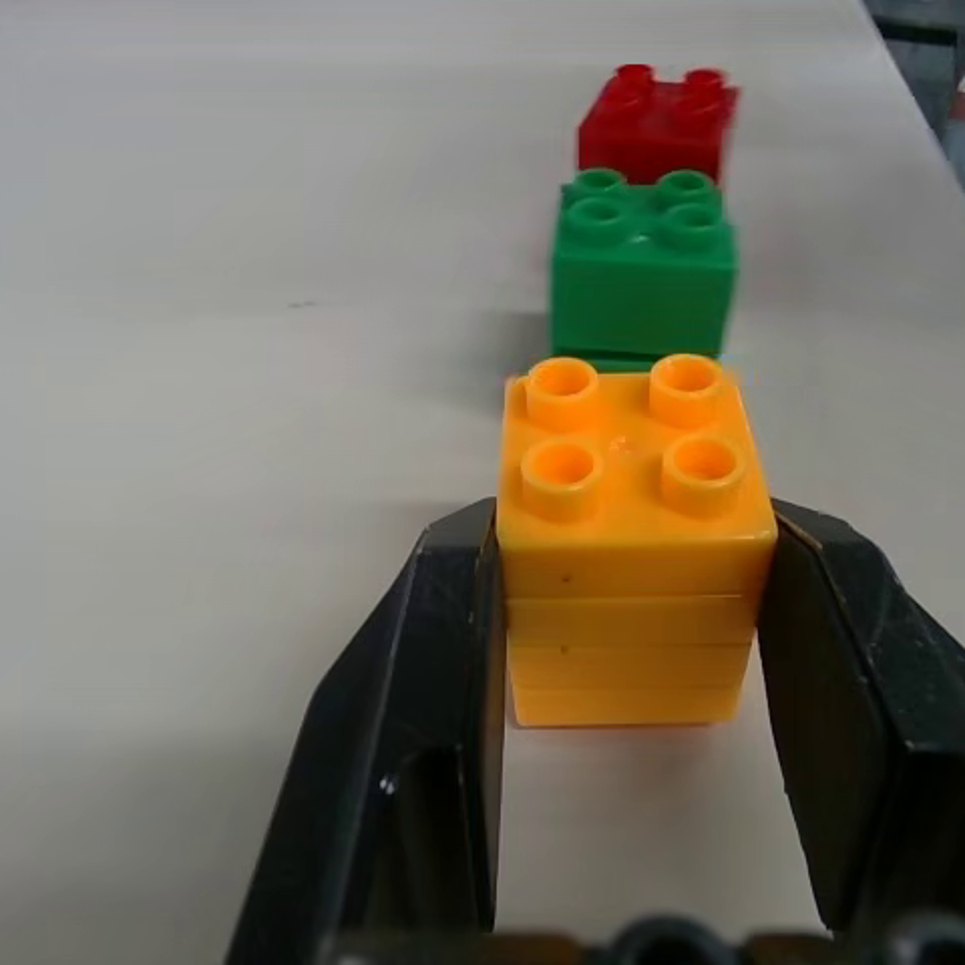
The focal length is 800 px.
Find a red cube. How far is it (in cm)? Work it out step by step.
Location: (660, 121)
Edges: (582, 121), (729, 129)
Size in the image = √((729 - 582)² + (129 - 121)²) = 147 px
Physical size ≈ 3.1 cm
Depth = focal length × physical size / size in the image = 800 × 3.1 / 147 = 16.9 cm
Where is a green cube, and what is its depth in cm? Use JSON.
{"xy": [642, 260], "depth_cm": 12.6}
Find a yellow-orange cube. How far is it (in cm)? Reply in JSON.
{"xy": [630, 531], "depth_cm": 8.7}
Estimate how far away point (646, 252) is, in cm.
12.8
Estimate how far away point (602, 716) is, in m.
0.10
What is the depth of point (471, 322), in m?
0.17
